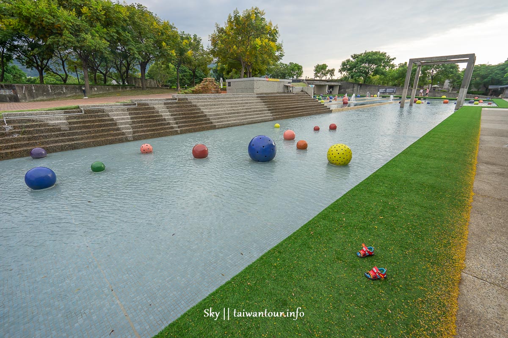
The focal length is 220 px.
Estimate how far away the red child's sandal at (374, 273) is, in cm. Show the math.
Endpoints: (364, 273), (386, 274)
Actual size ≈ 28.3 cm
Size in the image = √((386 - 364)² + (274 - 273)²) = 22 px
Distance from the camera = focal length · actual size / size in the image = 220 · 28.3 / 22 = 283.0 cm
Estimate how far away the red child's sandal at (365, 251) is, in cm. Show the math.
Endpoints: (356, 252), (374, 252)
Actual size ≈ 25.9 cm
Size in the image = 374 - 356 = 18 px
Distance from the camera = focal length · actual size / size in the image = 220 · 25.9 / 18 = 316.6 cm
